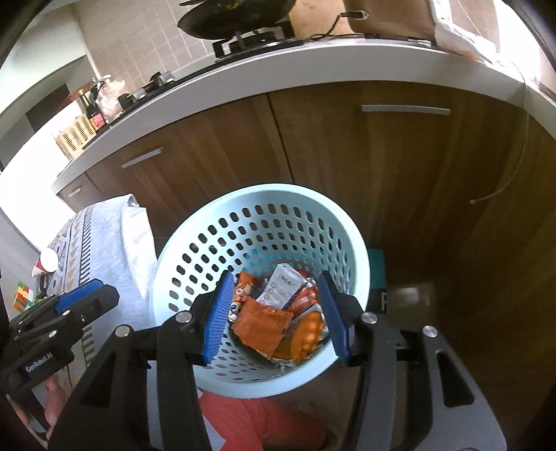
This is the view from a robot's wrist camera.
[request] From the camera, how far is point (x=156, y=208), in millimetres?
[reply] 522 millimetres
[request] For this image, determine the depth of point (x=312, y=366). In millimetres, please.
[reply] 144 millimetres
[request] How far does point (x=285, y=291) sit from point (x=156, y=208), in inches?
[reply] 16.5 inches
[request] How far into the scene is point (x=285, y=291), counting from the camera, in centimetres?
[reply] 34.3 centimetres
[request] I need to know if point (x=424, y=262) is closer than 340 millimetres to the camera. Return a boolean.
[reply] False
